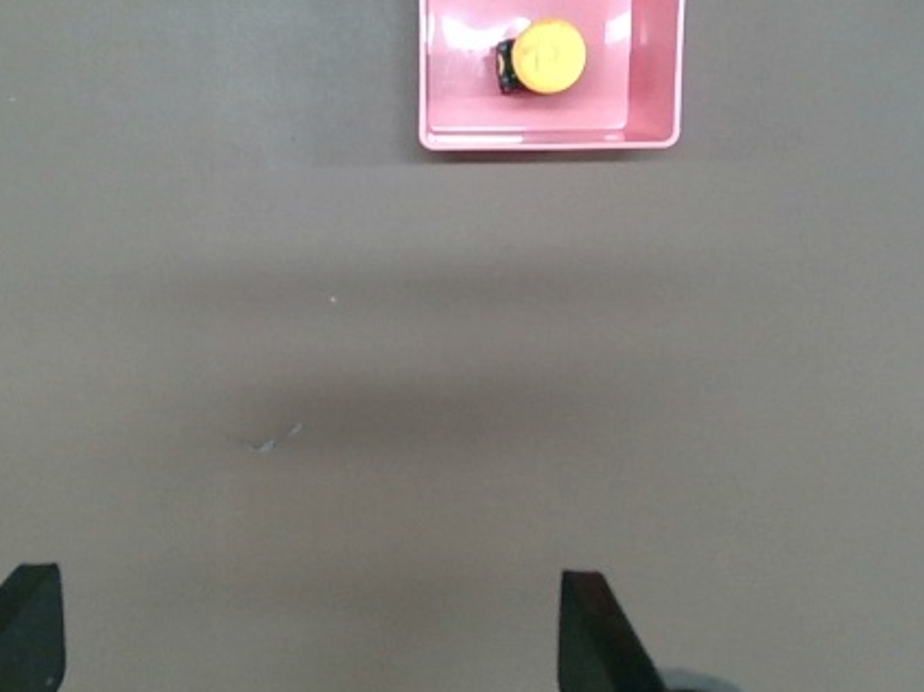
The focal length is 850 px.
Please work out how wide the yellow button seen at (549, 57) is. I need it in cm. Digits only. 4.0
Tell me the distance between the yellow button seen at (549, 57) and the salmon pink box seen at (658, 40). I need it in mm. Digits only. 83
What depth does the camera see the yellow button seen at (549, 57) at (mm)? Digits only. 444
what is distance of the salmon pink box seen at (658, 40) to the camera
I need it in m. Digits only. 0.482
